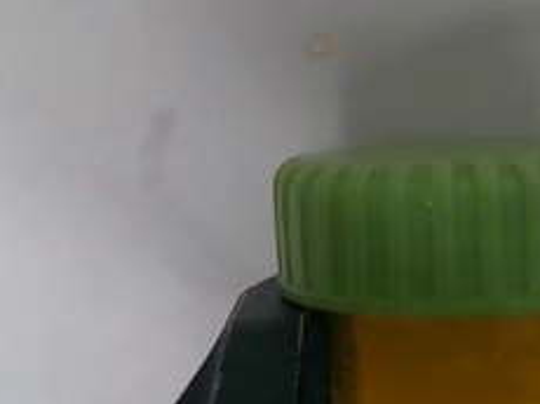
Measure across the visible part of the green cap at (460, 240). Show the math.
Real span ≈ 1.4 cm
Edges: (458, 143), (463, 312)
Span in pixels = √((463 − 458)² + (312 − 143)²) = 169 px
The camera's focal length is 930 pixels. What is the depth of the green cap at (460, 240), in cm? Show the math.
Distance = focal length × real span / span in pixels = 930 × 1.4 / 169 = 7.7 cm
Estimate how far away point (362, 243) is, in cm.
7.4
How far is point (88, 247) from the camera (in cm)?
10.3
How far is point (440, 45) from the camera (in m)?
0.096
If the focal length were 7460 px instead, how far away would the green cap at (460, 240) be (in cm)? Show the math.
Distance = focal length × real span / span in pixels = 7460 × 1.4 / 169 = 61.8 cm
